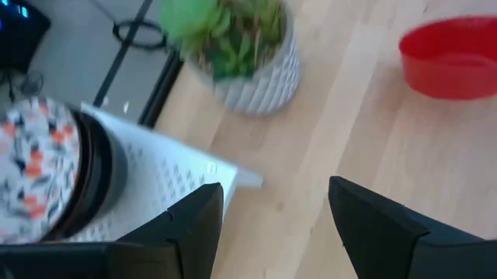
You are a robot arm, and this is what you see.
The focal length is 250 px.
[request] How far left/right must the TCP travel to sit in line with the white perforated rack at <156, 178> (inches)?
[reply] 4.1 inches to the left
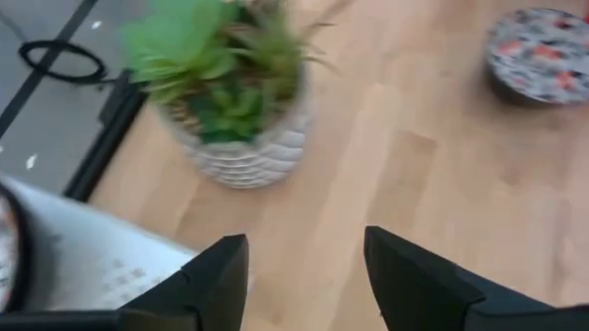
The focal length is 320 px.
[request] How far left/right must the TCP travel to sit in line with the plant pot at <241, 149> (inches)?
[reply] 1.4 inches to the left
